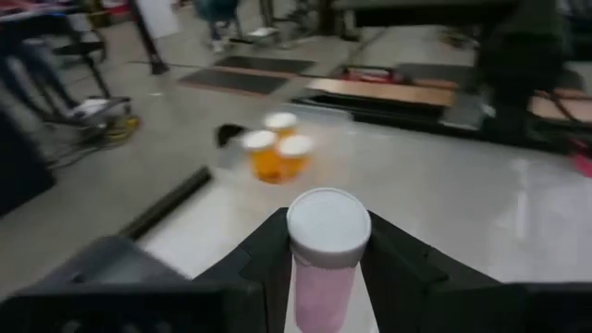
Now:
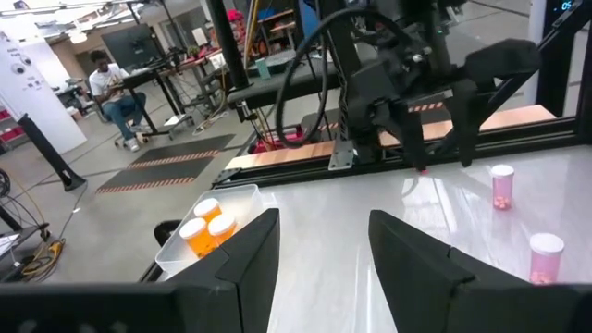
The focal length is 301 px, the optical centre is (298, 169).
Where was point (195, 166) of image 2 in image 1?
[270, 83]
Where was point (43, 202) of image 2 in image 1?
[130, 78]
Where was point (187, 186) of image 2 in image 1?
[258, 100]
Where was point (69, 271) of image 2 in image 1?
[140, 145]
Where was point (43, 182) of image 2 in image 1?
[135, 61]
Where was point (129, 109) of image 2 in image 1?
[224, 10]
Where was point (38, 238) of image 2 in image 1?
[121, 109]
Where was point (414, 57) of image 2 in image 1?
moved
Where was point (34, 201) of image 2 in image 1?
[124, 75]
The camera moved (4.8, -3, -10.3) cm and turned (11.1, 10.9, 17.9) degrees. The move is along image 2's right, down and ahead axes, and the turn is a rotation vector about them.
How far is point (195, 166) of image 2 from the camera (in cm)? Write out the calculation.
In image 1: (270, 83)
Lens distortion: small
Without the rotation = (270, 83) rotated by (-11.1, -10.9, -17.9) degrees = (196, 162)
Shift in y = 162 - 166 = -4 px, too small to triangulate
Estimated depth ~ 314.8 cm
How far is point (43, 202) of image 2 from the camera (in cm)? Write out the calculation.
In image 1: (130, 78)
Lens distortion: small
Without the rotation = (130, 78) rotated by (-11.1, -10.9, -17.9) degrees = (37, 201)
Shift in x = 37 - 43 = -6 px, too small to triangulate
Estimated depth ~ 357.0 cm
